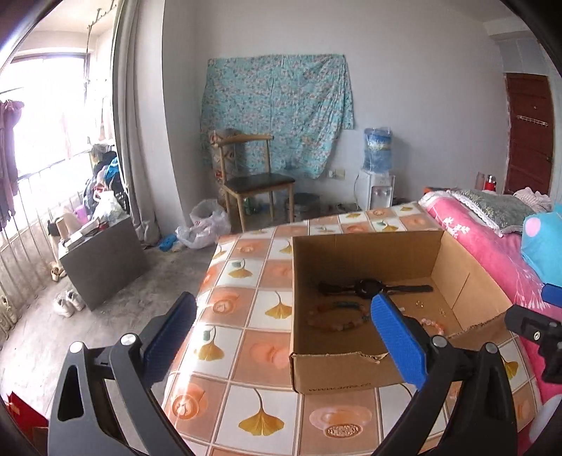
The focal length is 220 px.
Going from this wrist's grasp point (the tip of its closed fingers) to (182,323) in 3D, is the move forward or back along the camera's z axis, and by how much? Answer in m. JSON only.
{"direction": "back", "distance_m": 0.041}

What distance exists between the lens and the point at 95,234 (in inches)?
35.03

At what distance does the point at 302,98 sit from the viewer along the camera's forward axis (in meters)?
1.540

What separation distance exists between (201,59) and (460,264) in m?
2.224

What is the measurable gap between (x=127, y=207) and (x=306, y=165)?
153.7cm

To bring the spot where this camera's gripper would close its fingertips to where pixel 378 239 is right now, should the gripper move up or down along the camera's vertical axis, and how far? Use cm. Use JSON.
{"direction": "up", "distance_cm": 3.0}

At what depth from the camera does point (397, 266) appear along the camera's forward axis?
14.40 inches

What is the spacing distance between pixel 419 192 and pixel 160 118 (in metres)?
2.334

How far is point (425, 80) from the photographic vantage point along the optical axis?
50.76 inches

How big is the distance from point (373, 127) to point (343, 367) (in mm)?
1950

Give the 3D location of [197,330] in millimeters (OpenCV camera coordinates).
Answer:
(-141, 158, 317)

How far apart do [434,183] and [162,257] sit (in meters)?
2.517

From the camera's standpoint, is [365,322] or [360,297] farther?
[360,297]

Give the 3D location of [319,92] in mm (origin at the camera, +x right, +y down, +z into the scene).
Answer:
(317, -1202, 1504)

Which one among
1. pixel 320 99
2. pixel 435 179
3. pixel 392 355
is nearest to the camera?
pixel 392 355

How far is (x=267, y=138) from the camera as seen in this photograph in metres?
1.439

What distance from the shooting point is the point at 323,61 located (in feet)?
4.450

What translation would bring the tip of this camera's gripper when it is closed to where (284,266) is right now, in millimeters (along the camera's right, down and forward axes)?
(6, 29, 334)

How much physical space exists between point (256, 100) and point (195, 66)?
2.284ft

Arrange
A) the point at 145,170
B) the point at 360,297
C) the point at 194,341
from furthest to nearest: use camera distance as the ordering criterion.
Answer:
the point at 145,170, the point at 360,297, the point at 194,341

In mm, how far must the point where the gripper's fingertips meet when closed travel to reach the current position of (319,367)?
102

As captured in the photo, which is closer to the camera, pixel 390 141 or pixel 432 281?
pixel 432 281

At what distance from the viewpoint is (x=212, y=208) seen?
167.9cm

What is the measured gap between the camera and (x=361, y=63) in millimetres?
1328

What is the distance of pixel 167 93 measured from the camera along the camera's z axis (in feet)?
3.645

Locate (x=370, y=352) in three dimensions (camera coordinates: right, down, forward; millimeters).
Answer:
(126, 166, 258)

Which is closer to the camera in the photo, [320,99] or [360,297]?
[360,297]
